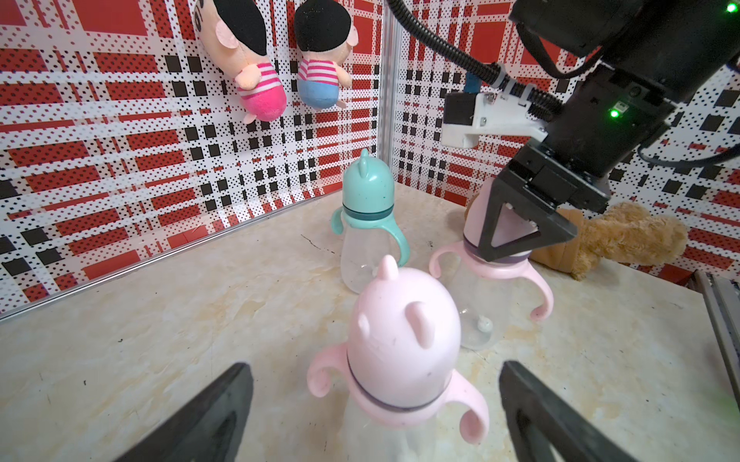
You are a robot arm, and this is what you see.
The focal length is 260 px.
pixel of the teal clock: No teal clock visible
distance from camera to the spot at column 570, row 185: 18.4 centimetres
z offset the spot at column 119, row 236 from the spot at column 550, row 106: 23.0 centimetres
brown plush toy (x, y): column 624, row 235
